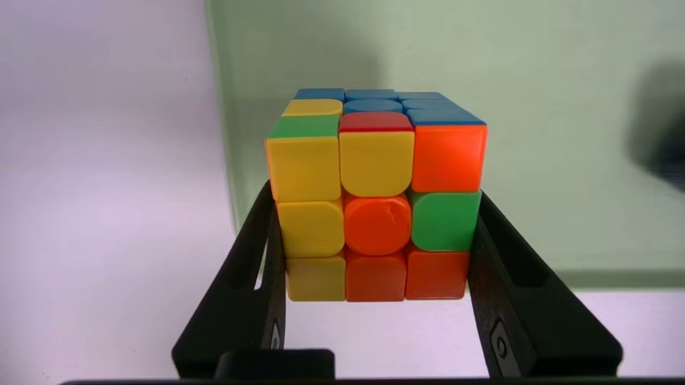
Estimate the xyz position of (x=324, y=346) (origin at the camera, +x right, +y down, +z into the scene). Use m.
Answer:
(-0.012, 0.104, 0.236)

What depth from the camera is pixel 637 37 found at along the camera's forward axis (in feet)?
0.552

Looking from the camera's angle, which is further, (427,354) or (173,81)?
(427,354)

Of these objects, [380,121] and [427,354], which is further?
[427,354]

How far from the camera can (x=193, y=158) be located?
194 mm

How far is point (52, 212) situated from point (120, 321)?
8.3 centimetres

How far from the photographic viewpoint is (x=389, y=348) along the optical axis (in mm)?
235

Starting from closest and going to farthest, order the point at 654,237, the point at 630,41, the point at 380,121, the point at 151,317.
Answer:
the point at 380,121 → the point at 630,41 → the point at 654,237 → the point at 151,317

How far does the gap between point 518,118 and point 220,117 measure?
159 millimetres

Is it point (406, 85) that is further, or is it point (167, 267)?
point (167, 267)

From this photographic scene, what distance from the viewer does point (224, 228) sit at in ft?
0.684

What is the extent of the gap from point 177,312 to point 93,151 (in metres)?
0.114

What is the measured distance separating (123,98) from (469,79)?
7.20 inches

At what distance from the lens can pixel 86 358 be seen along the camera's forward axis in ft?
0.800

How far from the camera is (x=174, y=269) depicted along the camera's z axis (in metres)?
0.218

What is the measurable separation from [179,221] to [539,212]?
0.699 ft

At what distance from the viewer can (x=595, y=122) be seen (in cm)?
18.2

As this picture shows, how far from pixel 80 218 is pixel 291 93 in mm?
152

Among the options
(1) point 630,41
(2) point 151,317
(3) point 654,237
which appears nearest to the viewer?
(1) point 630,41

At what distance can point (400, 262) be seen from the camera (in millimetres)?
117

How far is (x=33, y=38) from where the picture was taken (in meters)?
0.175

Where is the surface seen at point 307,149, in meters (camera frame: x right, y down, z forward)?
(-0.010, -0.013, 0.100)

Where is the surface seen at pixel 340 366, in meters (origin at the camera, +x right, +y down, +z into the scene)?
(-0.001, 0.120, 0.241)
